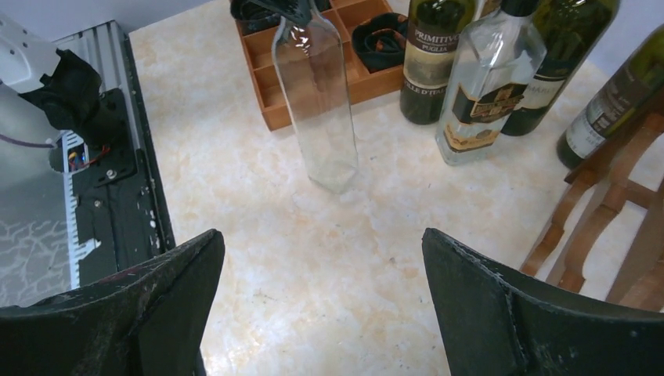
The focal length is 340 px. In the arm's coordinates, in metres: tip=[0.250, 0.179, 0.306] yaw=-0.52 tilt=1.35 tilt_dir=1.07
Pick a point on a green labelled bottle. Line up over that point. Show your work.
Green labelled bottle: at (635, 82)
Where the gripper would land: (345, 318)
Offset right in the picture ~ 0.298 m
Offset up in the picture ~ 0.198 m
Picture right, in the arm's axes = (cos(yaw), sin(yaw)) = (cos(-0.52), sin(-0.52)) = (0.868, -0.497)
Picture up, in the arm's axes = (-sin(yaw), cos(yaw)) = (0.497, 0.868)
Move = offset right * picture right + offset up * picture up = 0.298 * (0.868, -0.497) + 0.198 * (0.497, 0.868) = (0.357, 0.024) m
Target = tip + move = (0.250, 0.179) + (0.357, 0.024) = (0.607, 0.203) m
Distance to move = sqrt(0.357**2 + 0.024**2) = 0.358 m
Lined up before moving (within 0.02 m)? 0.358 >= 0.02, so no
